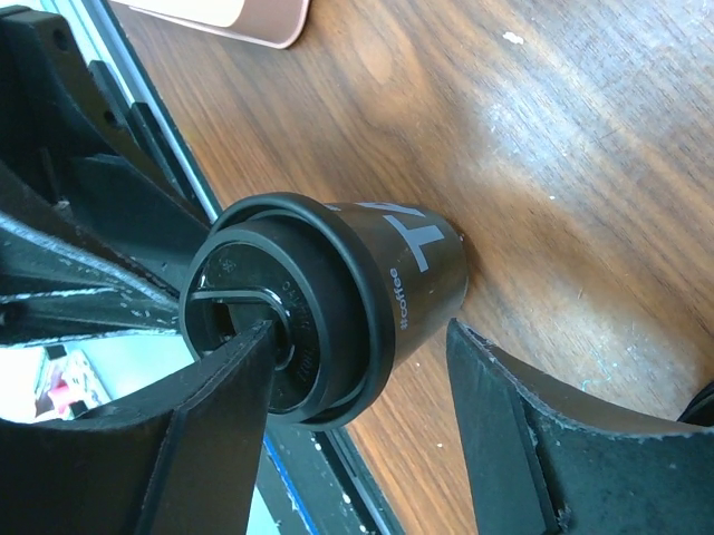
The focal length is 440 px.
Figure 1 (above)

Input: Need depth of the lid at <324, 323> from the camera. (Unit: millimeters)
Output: It's 129 millimeters away.
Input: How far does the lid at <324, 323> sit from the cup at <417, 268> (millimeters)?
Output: I'd say 48 millimeters.
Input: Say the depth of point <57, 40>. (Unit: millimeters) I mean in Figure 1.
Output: It's roughly 169 millimeters from the lens.
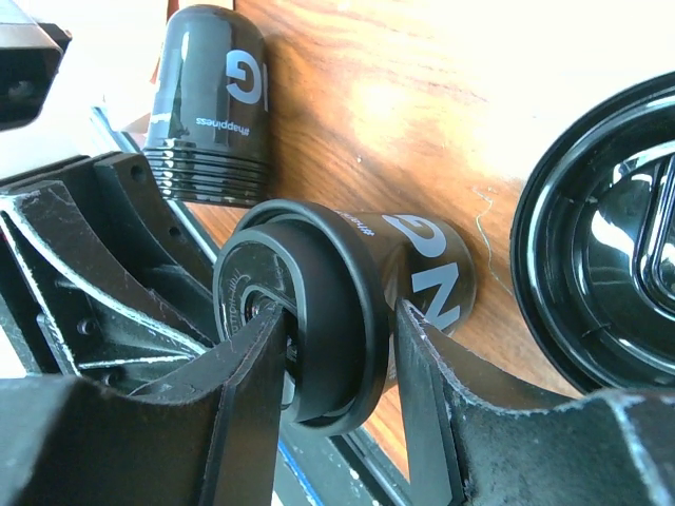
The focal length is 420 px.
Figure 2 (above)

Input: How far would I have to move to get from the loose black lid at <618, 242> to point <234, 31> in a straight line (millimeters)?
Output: Roughly 248 millimeters in a straight line.
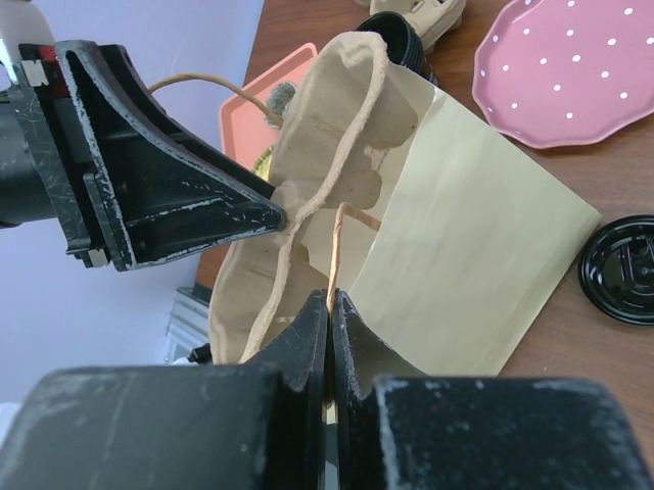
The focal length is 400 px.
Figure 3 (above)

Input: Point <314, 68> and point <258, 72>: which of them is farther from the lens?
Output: Point <258, 72>, it's more distant.
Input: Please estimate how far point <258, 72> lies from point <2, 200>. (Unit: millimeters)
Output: That's roughly 626 millimeters.
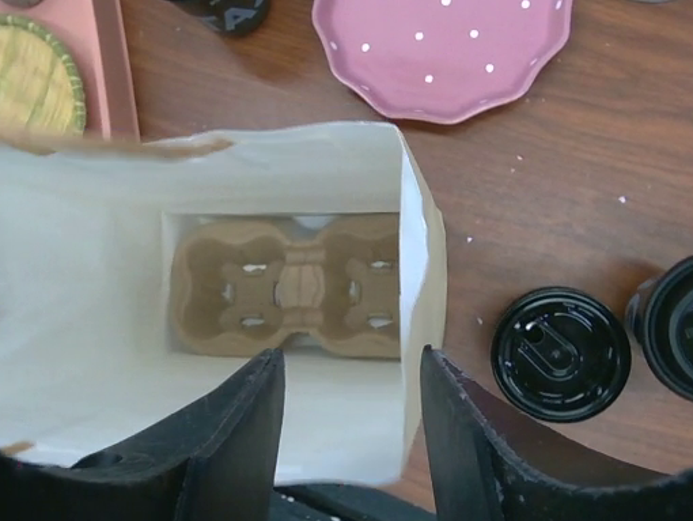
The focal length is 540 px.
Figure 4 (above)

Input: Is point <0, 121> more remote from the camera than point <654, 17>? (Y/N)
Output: Y
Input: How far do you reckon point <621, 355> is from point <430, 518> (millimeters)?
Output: Close to 206 millimeters.
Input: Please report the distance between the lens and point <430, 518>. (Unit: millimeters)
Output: 428 millimeters from the camera.
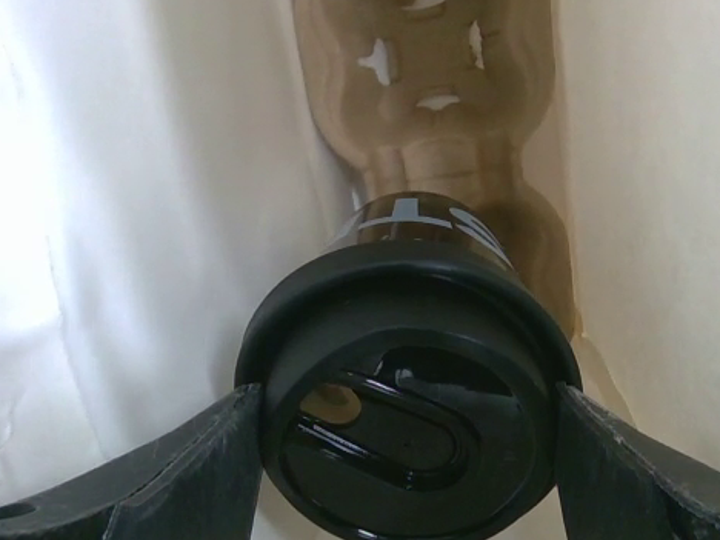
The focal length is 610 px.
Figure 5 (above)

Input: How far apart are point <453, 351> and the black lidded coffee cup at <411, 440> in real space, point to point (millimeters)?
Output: Straight line: 30 millimeters.
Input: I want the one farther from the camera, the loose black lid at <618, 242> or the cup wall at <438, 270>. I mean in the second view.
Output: I think the cup wall.
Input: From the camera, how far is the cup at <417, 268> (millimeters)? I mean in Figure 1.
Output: Its depth is about 161 millimeters.
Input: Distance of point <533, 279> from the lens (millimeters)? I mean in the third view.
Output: It's 353 millimeters away.
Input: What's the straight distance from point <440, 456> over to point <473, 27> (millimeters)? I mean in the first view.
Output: approx 224 millimeters
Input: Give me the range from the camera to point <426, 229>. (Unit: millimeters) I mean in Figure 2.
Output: The camera is 181 millimeters from point <426, 229>.
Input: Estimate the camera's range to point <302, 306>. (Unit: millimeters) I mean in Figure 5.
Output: Roughly 139 millimeters.
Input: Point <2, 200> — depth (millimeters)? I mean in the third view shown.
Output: Its depth is about 176 millimeters.
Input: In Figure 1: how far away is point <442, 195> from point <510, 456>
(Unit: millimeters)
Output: About 151 millimeters apart.
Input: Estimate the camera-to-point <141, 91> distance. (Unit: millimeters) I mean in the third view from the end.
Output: Somewhere near 208 millimeters.
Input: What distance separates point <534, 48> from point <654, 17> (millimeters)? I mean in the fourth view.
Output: ~91 millimeters
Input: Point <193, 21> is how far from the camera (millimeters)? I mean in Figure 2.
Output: Estimated at 254 millimeters.
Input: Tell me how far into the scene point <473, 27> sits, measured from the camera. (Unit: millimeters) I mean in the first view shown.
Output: Point <473, 27> sits about 188 millimeters away.
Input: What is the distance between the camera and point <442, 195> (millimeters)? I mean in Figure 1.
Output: Around 217 millimeters.
